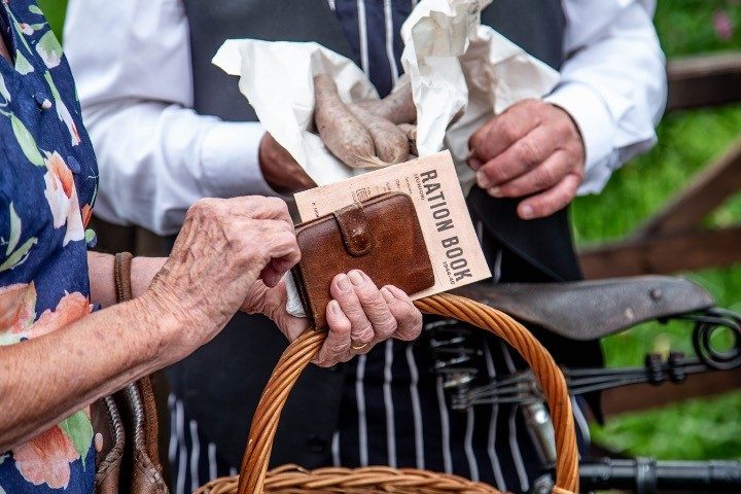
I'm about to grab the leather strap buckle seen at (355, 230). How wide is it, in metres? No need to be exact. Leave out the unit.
0.02
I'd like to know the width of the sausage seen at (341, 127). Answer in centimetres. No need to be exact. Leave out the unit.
3
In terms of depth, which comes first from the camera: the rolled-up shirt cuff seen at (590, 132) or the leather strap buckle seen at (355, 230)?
leather strap buckle
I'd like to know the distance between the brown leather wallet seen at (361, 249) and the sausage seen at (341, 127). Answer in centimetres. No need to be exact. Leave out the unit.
12
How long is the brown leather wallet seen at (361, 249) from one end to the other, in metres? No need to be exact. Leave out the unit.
0.11
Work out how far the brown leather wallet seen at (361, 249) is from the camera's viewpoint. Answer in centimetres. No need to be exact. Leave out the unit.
116
